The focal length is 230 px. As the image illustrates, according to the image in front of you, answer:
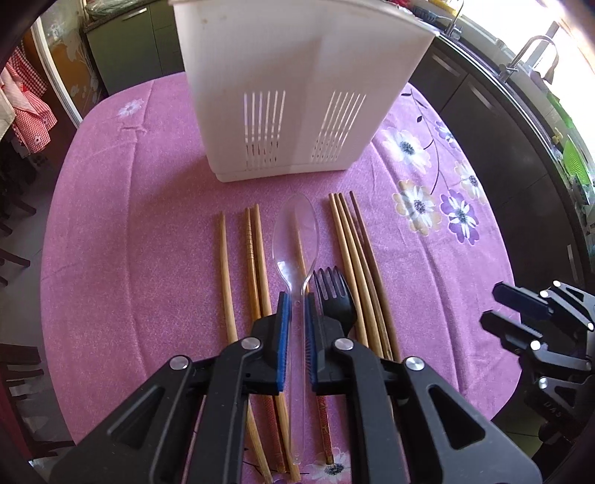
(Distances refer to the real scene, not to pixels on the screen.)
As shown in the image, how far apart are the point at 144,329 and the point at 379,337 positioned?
0.18 m

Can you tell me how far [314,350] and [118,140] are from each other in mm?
298

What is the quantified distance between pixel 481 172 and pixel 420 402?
85.4cm

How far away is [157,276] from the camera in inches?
6.18

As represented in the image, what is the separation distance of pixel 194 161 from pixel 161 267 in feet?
0.34

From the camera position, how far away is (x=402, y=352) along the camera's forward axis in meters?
0.16

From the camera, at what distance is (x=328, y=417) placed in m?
0.14

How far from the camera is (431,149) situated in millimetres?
253

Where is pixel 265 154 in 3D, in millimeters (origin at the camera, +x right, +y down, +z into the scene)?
(-22, -67, 162)

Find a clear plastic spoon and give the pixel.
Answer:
[296, 238]

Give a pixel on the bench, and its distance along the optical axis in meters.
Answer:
(112,223), 0.162 meters

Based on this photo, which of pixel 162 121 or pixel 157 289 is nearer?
pixel 157 289

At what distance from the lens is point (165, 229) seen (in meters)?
0.17

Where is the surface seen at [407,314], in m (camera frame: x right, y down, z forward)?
(0.097, 0.060, 0.175)

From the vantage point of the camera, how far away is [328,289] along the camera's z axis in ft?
0.55

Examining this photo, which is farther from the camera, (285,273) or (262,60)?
(285,273)

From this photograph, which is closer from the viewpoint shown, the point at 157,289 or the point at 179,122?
the point at 157,289

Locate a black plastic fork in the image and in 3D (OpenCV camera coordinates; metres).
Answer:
[332,298], at (0.027, 0.040, 0.163)

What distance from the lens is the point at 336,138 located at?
160 millimetres

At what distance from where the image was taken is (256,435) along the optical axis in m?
0.13
